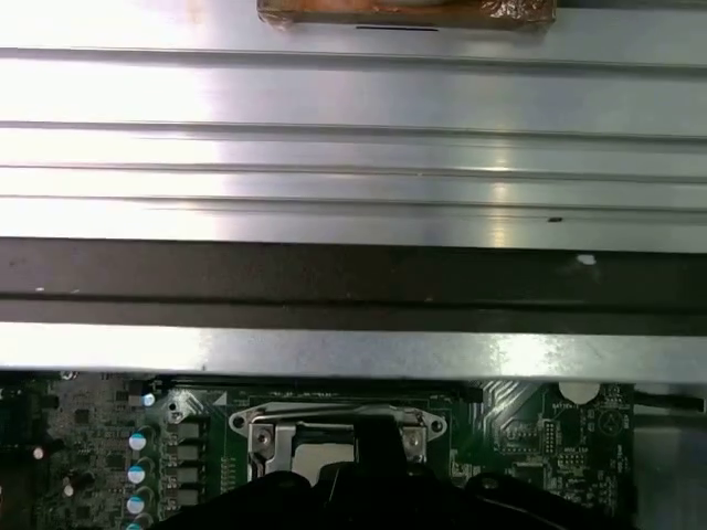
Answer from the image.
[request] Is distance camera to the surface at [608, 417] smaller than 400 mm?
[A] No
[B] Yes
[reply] [B] Yes
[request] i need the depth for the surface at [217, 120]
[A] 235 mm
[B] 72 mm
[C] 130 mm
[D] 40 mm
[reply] [A] 235 mm
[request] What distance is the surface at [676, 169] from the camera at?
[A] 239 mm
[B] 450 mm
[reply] [A] 239 mm
